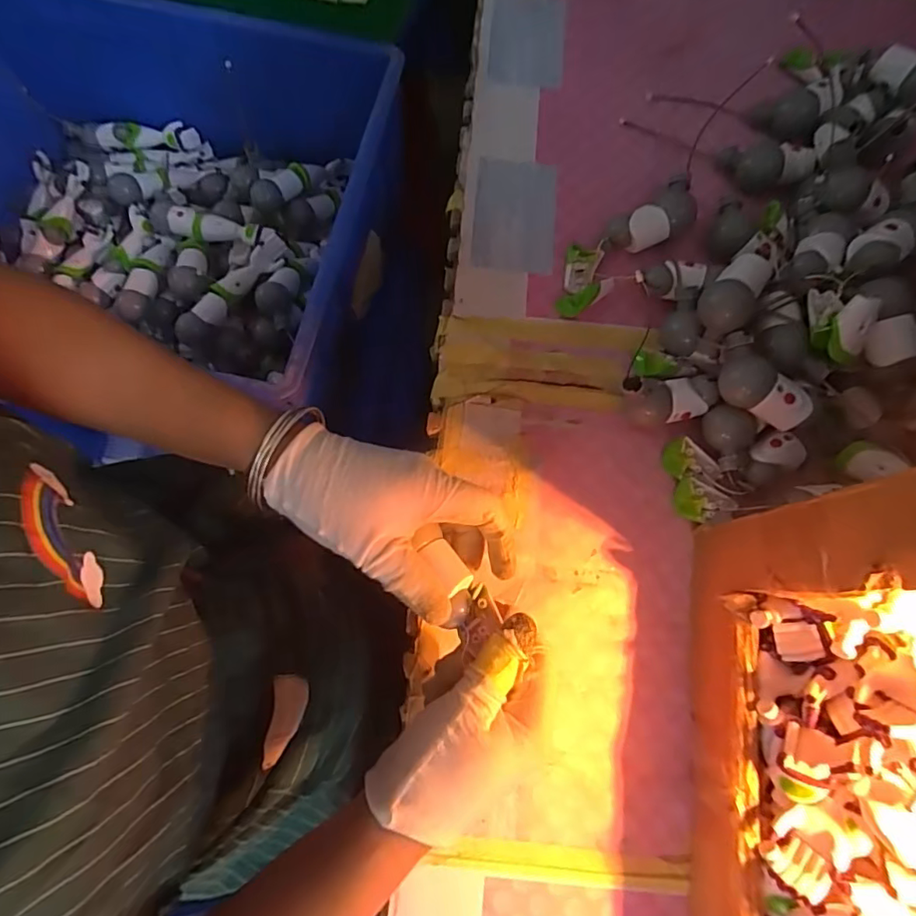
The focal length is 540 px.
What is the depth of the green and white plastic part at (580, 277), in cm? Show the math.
Opposite edges: (590, 248), (575, 318)
True size ~ 5.8 cm
Size in pixels = sqrt((590 - 575)**2 + (318 - 248)**2) = 72 px
Depth = focal length * true size / size in pixels = 540 * 5.8 / 72 = 43.5 cm
